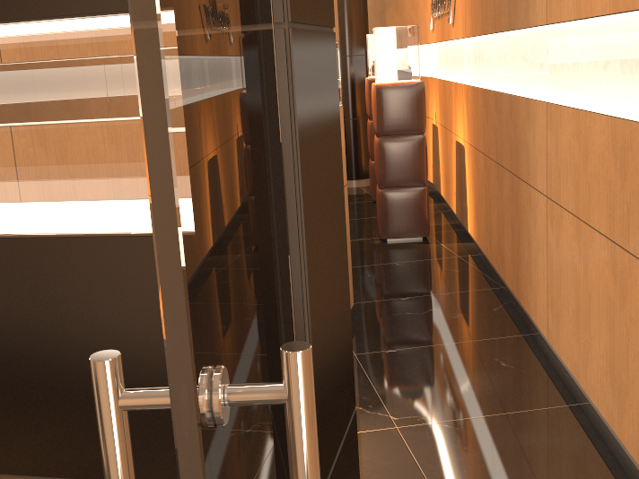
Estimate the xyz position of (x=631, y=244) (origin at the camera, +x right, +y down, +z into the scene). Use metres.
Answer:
(1.21, 0.02, 3.10)

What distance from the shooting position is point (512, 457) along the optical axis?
3.50 metres

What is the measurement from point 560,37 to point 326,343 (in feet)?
9.49

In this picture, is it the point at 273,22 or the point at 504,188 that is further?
the point at 504,188

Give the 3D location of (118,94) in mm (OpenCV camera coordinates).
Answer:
(-363, -262, 1433)

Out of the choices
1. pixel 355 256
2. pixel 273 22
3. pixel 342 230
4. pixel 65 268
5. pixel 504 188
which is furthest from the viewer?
pixel 355 256

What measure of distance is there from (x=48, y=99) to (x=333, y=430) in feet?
2.82

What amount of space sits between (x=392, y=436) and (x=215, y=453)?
3.26 metres

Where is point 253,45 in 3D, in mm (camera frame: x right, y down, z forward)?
(-85, -251, 1022)

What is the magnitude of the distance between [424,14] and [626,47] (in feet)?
23.6

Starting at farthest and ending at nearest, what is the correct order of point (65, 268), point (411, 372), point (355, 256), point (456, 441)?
point (355, 256) → point (411, 372) → point (456, 441) → point (65, 268)

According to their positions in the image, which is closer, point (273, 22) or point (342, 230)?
point (273, 22)

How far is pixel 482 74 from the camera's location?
6.20 meters

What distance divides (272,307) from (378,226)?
665cm

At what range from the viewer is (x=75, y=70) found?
1440mm

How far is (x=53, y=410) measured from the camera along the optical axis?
161 centimetres

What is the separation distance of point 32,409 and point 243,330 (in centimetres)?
100

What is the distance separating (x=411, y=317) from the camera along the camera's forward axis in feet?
17.8

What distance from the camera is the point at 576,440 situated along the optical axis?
3608 mm

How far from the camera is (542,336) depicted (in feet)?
16.1

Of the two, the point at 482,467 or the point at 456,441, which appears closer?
the point at 482,467

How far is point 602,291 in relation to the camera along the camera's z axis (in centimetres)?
349

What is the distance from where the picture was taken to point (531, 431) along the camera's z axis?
372 centimetres
